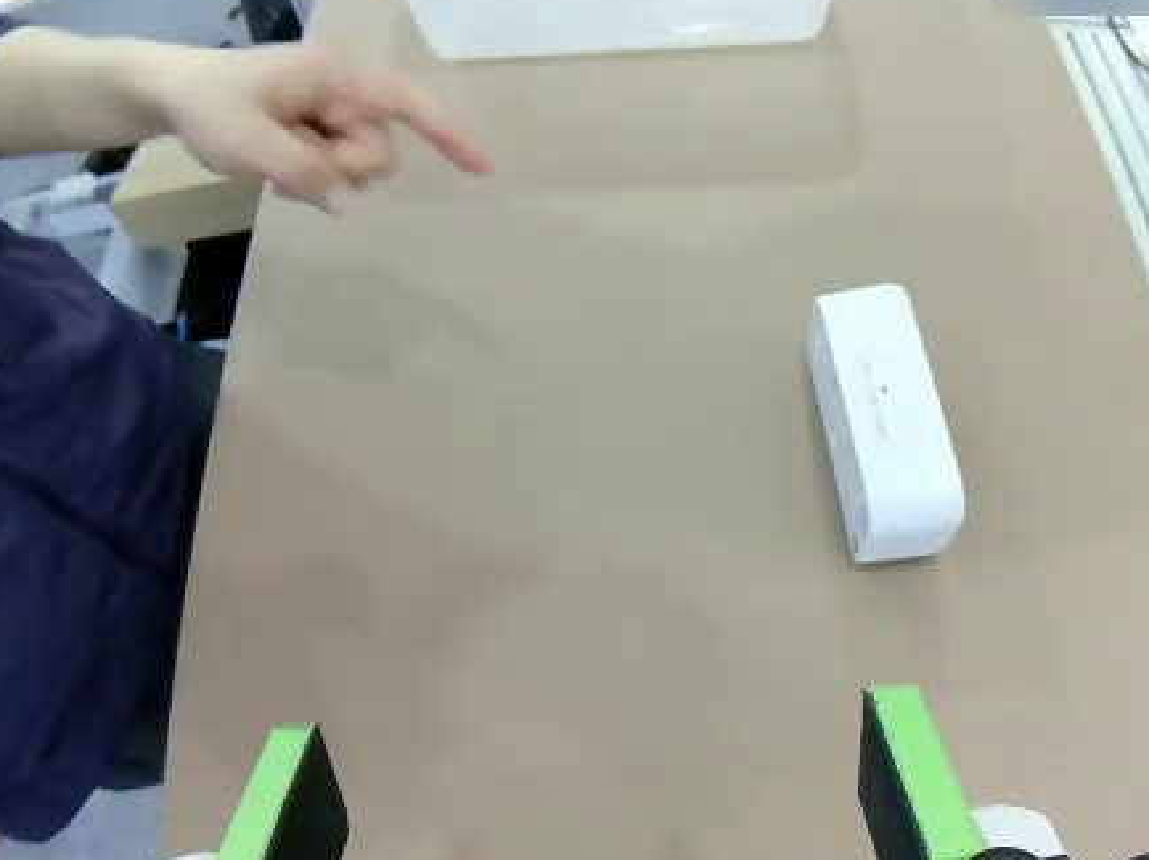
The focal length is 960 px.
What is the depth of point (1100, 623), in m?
0.462
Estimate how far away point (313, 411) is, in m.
0.559
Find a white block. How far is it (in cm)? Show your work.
Position in the image: (890, 419)
Opposite edges: (855, 290), (915, 559)
Size in the image = √((915 − 855)² + (559 − 290)²) = 276 px
Physical size ≈ 14.0 cm
Distance from the camera = focal length × physical size / size in the image = 960 × 14.0 / 276 = 48.7 cm
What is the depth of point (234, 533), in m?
0.530
